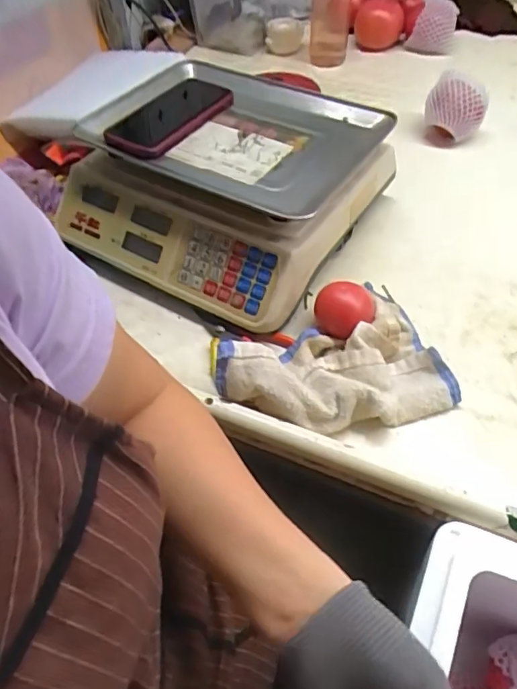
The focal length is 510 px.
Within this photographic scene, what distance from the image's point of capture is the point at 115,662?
0.815 feet

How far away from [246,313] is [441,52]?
2.730 ft

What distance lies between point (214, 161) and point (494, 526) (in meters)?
0.490

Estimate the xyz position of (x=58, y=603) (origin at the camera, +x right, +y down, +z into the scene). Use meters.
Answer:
(-0.085, 0.110, 0.218)

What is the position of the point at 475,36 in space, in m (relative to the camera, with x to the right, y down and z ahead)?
(0.438, -0.623, 1.038)

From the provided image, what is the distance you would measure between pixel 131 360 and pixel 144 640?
0.183m

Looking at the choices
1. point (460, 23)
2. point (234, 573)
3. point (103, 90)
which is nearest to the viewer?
point (234, 573)

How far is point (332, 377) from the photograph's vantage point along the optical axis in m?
0.492

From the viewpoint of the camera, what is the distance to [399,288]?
610mm

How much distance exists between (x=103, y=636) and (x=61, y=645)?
0.025m

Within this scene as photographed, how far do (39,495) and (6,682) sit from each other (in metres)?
0.069

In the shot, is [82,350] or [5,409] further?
[82,350]

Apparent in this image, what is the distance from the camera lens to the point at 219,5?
3.904 feet

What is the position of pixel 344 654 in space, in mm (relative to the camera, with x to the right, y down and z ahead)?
(48, 171, 284)

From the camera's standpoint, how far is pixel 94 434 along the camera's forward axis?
24.7 cm

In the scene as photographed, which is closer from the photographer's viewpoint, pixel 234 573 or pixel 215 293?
pixel 234 573

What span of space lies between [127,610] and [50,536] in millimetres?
66

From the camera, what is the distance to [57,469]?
0.738 feet

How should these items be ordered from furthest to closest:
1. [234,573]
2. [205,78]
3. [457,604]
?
1. [205,78]
2. [457,604]
3. [234,573]

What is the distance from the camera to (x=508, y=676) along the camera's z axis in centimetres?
43.8

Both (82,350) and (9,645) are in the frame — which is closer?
(9,645)

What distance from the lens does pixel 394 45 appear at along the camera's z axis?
3.476ft

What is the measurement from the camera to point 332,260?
65.3 centimetres
